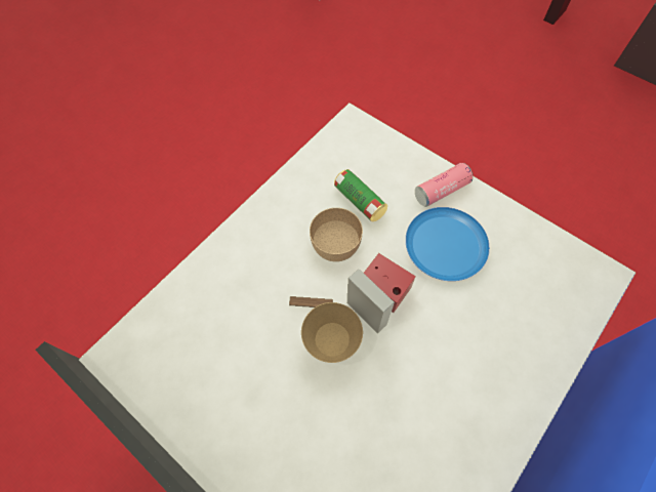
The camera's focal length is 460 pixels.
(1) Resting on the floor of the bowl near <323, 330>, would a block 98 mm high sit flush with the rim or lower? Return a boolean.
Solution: False
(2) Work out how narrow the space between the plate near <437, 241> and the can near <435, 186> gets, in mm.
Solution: 7
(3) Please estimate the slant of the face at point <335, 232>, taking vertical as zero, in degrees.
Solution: 90
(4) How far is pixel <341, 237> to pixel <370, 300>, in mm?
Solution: 241
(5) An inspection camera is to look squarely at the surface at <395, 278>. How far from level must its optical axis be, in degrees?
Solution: 90
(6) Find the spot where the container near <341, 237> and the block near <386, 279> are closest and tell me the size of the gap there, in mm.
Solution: 49
